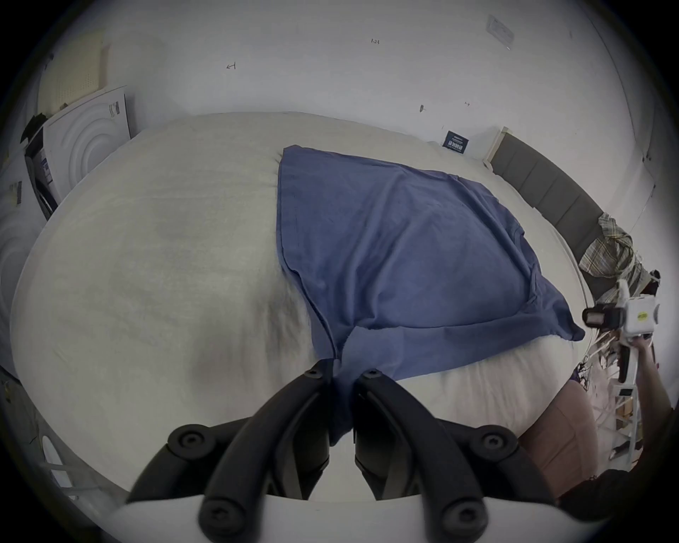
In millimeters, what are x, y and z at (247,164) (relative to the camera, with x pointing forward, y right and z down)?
(313, -170, -198)

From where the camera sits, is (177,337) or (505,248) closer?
(177,337)

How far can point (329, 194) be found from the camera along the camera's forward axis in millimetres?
281

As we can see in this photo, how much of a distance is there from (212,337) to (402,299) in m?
0.18

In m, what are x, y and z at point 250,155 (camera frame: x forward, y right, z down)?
(0.338, -0.182, -0.236)

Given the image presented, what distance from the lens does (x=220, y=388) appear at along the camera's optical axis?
126mm

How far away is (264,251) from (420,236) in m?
0.20

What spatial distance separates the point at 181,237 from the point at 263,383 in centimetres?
19.9

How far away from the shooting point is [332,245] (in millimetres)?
225

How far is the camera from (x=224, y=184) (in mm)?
268

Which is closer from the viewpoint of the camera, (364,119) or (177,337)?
(177,337)

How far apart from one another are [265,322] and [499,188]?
102.3cm

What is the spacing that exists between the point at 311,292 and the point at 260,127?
1.917 feet

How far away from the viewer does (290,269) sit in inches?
7.96

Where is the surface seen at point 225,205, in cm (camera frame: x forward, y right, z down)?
(24.1, -15.8, -9.2)

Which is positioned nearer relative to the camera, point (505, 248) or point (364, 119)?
point (505, 248)

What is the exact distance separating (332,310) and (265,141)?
0.45 metres

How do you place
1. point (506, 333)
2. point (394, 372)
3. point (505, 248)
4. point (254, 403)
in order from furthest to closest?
1. point (505, 248)
2. point (506, 333)
3. point (394, 372)
4. point (254, 403)

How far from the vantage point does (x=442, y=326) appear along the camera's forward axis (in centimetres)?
18.9

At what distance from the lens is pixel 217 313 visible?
16.1 cm

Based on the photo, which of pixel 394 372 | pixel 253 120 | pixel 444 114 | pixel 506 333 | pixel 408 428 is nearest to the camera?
pixel 408 428

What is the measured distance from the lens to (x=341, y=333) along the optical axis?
17.2 cm

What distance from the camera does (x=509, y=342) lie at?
0.19 metres
